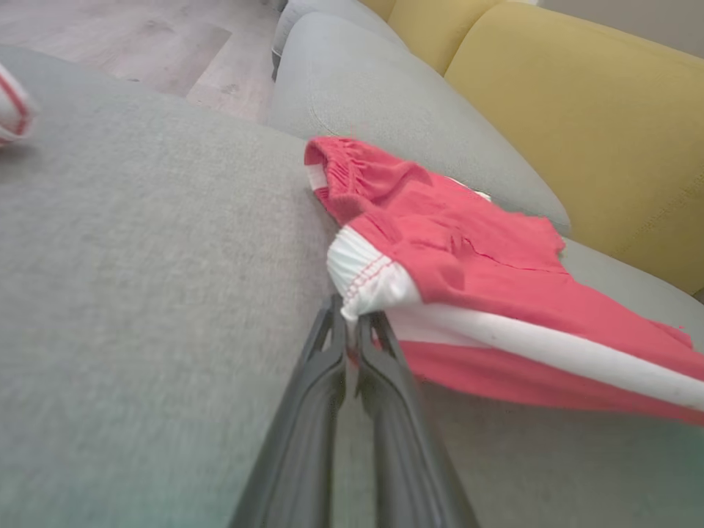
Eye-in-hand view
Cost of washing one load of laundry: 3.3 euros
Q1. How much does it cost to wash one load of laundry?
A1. Washing one load costs 3.3 euros.

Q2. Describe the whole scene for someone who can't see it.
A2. A dark two-fingered gripper reaches over a grey sofa and holds the edge of a red and white garment. Yellow cushions line the right side of the sofa, and a pale plank floor shows at the top left. Part of another white and red item is visible at the left edge.

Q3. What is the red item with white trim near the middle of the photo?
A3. It looks like a piece of clothing made of red fabric, with a white stripe and gathered edges.

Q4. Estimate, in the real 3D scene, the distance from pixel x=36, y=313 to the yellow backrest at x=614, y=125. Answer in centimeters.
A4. Approx. 91.7 centimeters

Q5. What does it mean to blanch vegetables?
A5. Boil them briefly, then cool them in ice water.

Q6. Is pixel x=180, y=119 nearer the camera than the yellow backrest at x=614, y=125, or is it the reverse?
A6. Pixel x=180, y=119

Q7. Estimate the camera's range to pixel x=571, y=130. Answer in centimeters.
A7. Approx. 80.2 centimeters

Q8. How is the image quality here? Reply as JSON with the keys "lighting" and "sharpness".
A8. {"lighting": "soft and fairly even", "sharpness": "somewhat soft, with the nearest parts of the gripper blurred"}

